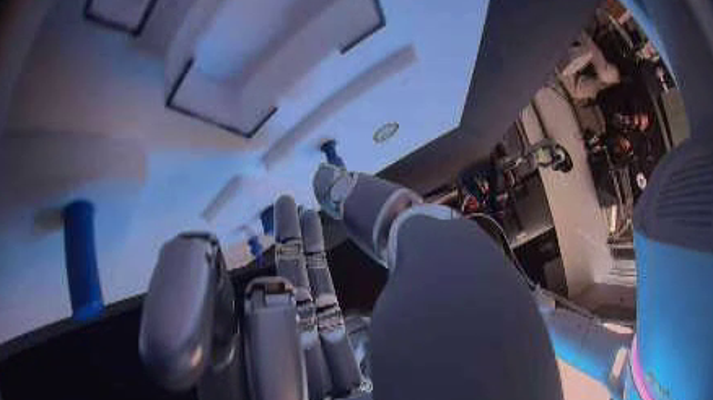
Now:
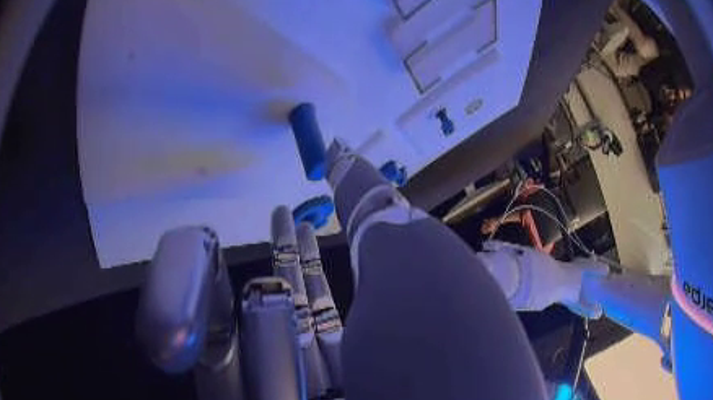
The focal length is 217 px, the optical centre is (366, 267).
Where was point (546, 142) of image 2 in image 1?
[494, 161]
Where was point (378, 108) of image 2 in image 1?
[214, 155]
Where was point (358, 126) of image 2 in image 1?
[197, 181]
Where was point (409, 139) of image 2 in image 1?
[291, 178]
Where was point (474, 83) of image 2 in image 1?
[378, 100]
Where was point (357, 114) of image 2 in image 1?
[183, 171]
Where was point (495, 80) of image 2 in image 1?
[418, 95]
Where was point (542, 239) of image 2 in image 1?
hidden
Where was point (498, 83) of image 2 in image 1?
[425, 99]
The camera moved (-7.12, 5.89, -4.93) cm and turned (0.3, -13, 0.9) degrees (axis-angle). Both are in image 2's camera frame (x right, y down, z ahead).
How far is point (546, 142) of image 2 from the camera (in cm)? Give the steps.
Match in image 1: (494, 161)
Lens distortion: too large to triangulate
Depth ~ 46.7 cm
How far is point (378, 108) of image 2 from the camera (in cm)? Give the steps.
Match in image 1: (214, 155)
Lens distortion: too large to triangulate
Depth ~ 16.4 cm
